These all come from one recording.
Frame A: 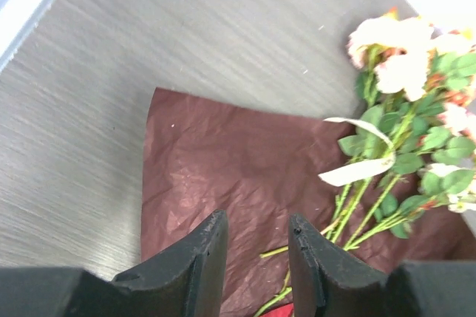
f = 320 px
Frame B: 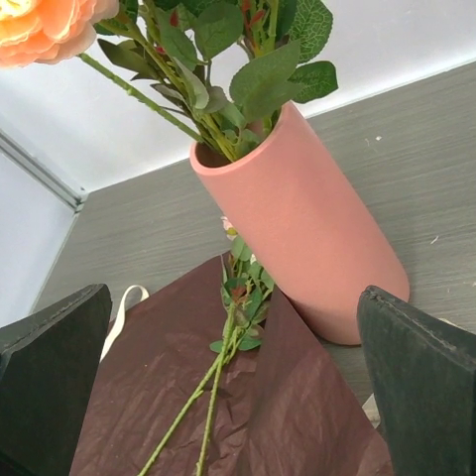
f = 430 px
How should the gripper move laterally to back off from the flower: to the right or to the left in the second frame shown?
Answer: Right.
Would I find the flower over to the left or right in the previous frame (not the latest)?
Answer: Right.
